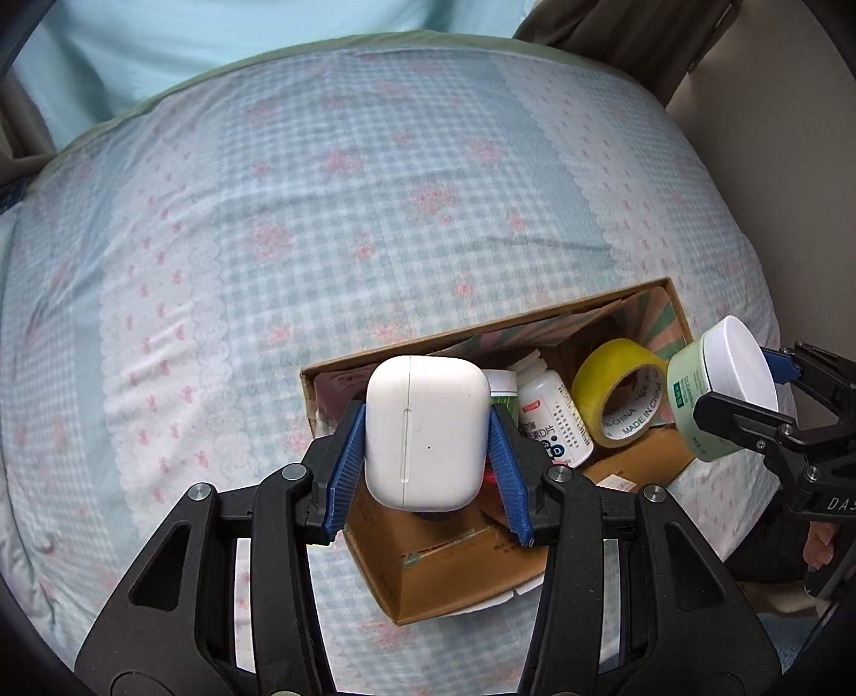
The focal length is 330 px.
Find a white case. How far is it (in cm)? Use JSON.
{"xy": [426, 407], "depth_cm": 10.0}
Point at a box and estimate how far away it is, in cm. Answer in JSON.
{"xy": [423, 569], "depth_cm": 20.0}
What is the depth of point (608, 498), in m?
0.068
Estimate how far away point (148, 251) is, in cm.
25.8
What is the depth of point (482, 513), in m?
0.250
